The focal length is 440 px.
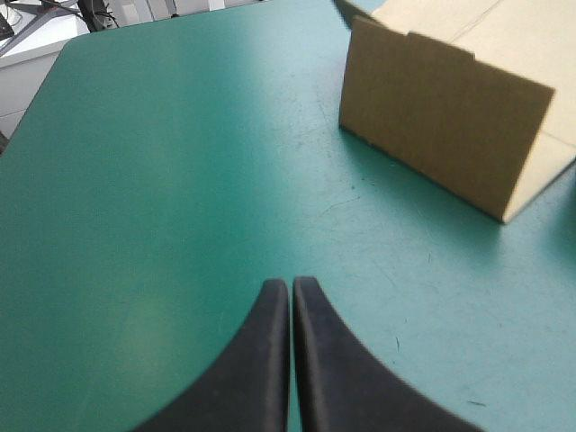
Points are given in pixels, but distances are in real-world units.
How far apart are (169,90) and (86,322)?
0.307 metres

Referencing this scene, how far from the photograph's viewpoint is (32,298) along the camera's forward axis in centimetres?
33.2

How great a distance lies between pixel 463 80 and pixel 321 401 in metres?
0.285

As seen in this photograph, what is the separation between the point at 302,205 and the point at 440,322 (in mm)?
138

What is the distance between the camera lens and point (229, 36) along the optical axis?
0.617 m

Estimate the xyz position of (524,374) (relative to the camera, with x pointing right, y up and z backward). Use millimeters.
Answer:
(131, -99, -245)

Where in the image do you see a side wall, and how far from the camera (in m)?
(440,127), 0.333 m

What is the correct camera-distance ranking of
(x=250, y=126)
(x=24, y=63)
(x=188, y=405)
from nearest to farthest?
(x=188, y=405) < (x=250, y=126) < (x=24, y=63)

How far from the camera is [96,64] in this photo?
24.10 inches

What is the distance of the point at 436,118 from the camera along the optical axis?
13.14 inches

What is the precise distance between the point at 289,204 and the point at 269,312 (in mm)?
269

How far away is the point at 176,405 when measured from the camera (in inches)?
2.58

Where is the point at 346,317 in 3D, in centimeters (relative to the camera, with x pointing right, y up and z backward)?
(4.0, -7.9, -28.4)

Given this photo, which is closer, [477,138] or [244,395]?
[244,395]

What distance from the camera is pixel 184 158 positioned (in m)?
0.430

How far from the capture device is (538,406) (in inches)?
9.15

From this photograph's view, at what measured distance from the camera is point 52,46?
1194mm

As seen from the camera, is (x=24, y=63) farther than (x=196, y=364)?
Yes
